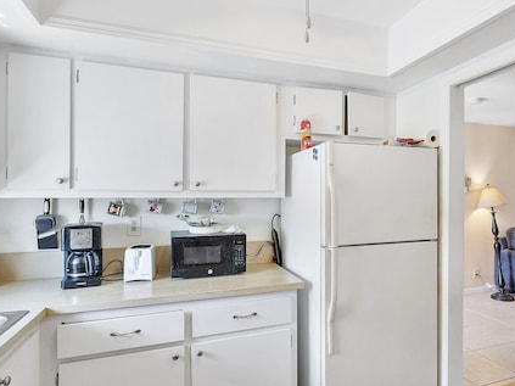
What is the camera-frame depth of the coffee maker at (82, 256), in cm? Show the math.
Opposite edges: (81, 223), (81, 287)
Real size across the line of sight ≈ 34.0 cm
Size in the image = 287 - 223 = 64 px
Focal length ≈ 350 px
Depth = focal length * real size / size in the image = 350 * 34.0 / 64 = 185.9 cm
